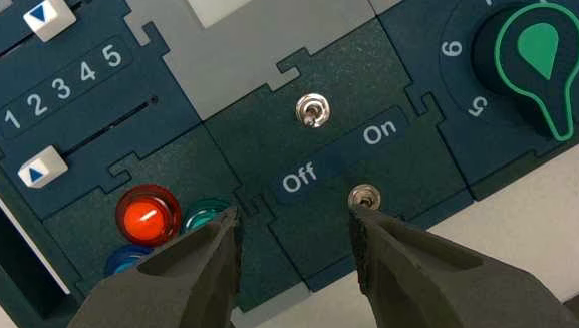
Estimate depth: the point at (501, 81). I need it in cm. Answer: ~20.3cm
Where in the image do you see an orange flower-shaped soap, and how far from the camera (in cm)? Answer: no orange flower-shaped soap visible
